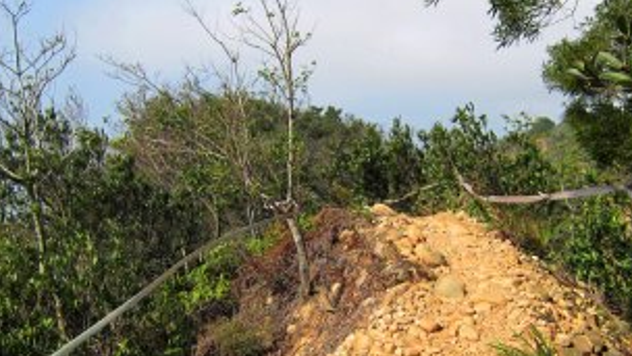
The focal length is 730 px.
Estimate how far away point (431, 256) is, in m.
5.037
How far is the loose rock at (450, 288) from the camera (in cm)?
457.8
